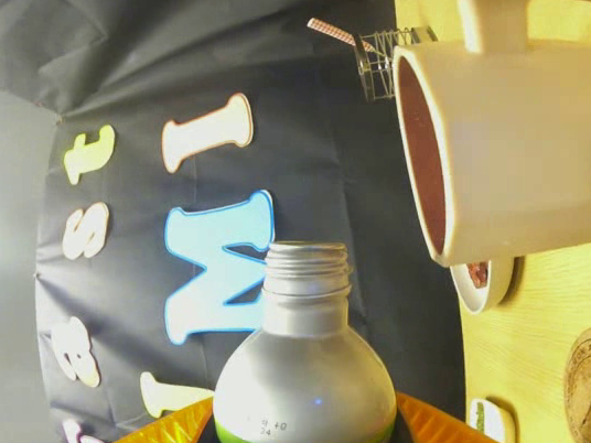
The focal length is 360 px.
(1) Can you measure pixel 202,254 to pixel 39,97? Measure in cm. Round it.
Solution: About 109 centimetres.
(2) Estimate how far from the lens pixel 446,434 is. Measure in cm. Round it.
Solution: About 9 centimetres.
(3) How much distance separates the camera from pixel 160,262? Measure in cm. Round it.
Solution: About 81 centimetres.
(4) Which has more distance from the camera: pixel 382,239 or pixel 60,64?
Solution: Pixel 60,64.
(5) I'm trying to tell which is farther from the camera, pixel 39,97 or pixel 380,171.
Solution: Pixel 39,97.
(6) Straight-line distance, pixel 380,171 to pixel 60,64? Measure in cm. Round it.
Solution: About 113 centimetres.
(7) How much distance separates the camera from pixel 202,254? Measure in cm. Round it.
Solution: About 76 centimetres.
